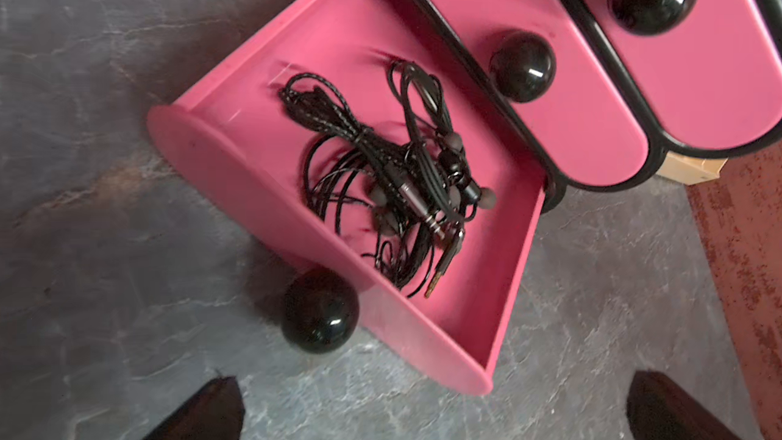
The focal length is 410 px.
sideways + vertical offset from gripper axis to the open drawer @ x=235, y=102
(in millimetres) left by 87 millimetres and up by 29 millimetres
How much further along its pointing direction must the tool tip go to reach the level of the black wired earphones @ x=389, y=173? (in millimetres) roughly 112 millimetres
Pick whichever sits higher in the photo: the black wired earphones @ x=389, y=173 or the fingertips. the black wired earphones @ x=389, y=173
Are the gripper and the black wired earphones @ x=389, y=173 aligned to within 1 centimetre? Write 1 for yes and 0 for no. 0
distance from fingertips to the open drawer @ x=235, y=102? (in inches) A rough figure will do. roughly 6 inches
